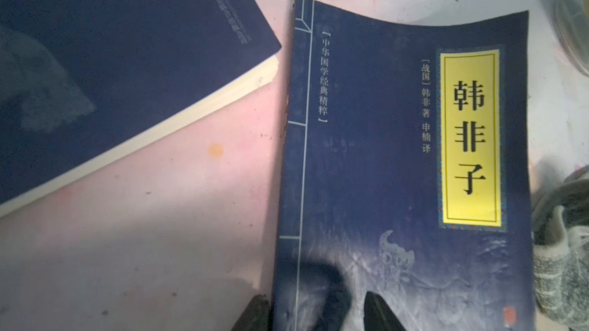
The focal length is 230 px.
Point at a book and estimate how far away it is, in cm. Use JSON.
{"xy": [369, 177], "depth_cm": 11.5}
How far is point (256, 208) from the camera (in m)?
0.10
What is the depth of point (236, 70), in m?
0.09
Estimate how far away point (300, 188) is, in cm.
10.5
